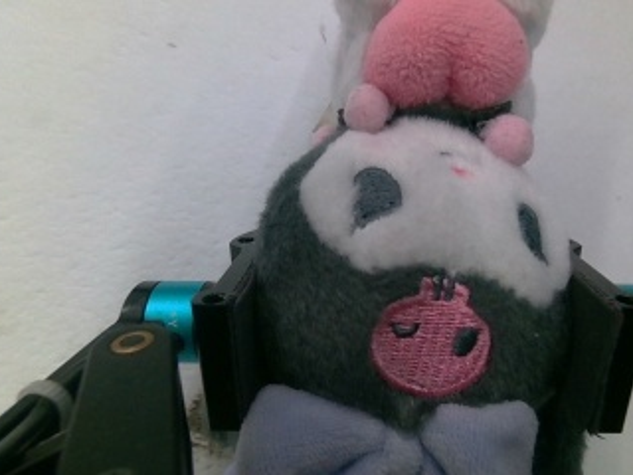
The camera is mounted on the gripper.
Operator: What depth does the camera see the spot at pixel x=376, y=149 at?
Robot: around 0.07m
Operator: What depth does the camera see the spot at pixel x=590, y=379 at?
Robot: around 0.06m
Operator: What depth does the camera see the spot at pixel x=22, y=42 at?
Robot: around 0.15m
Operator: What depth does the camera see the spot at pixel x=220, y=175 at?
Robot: around 0.14m
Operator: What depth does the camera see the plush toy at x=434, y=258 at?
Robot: around 0.06m
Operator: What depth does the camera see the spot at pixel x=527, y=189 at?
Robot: around 0.07m
